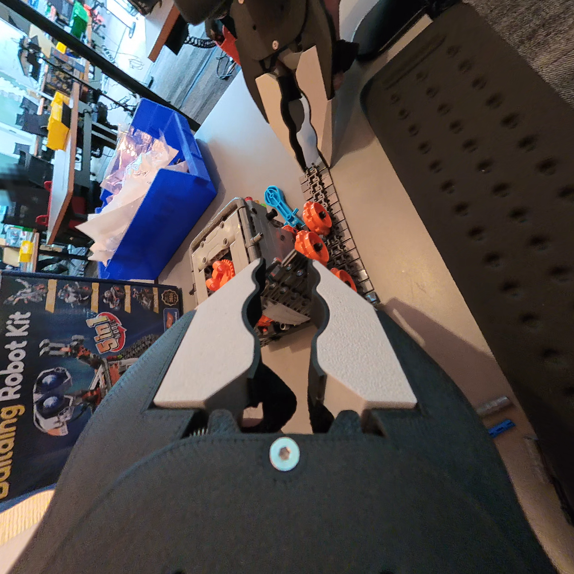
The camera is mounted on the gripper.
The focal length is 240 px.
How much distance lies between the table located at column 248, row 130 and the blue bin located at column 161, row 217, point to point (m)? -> Close to 0.205 meters.
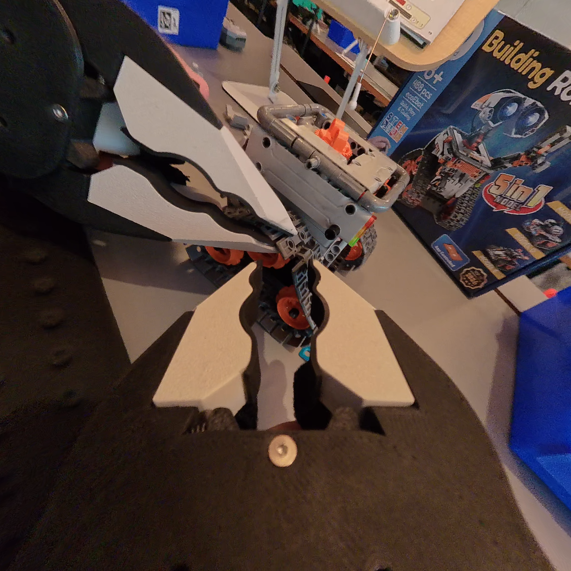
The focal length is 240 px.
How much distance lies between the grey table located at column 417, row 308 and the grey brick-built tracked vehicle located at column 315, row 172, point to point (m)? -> Close to 0.230 meters.
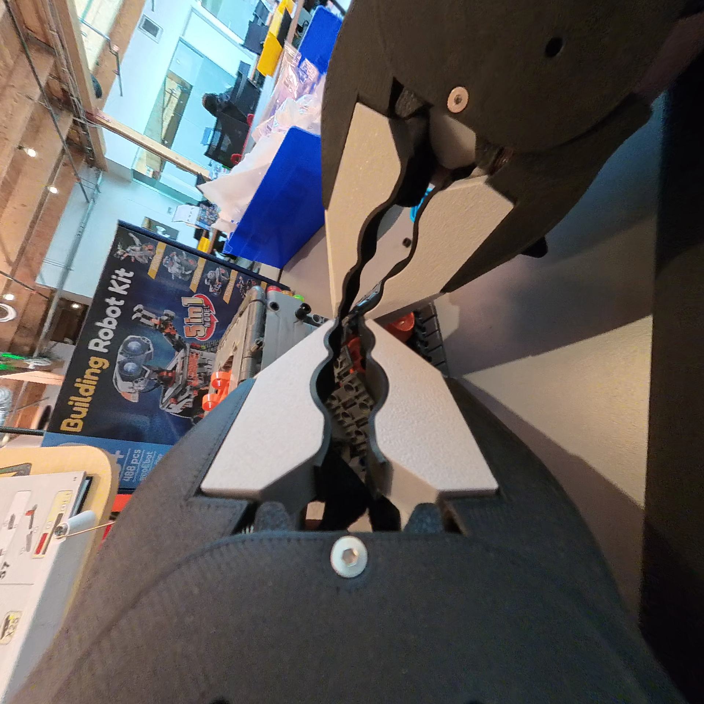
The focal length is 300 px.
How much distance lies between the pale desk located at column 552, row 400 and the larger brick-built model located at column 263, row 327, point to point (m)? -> Close to 0.148 meters.
